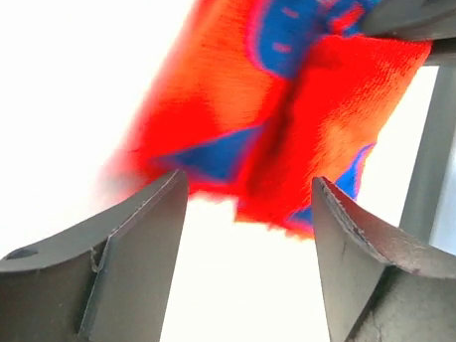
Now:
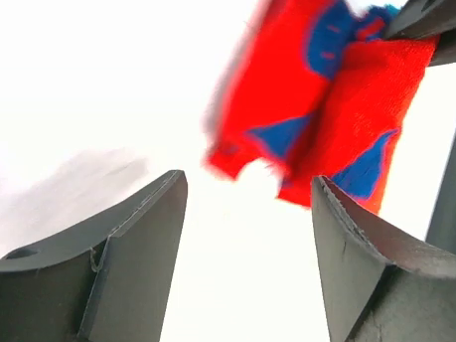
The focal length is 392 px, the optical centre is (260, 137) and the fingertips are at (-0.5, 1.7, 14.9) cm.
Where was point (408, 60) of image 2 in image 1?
[397, 63]
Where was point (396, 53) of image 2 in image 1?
[384, 54]
